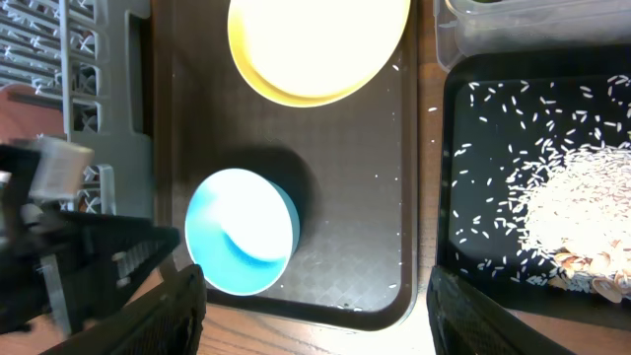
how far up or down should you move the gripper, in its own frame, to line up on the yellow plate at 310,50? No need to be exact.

Up 2 in.

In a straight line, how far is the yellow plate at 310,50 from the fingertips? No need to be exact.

Approximately 11 in.

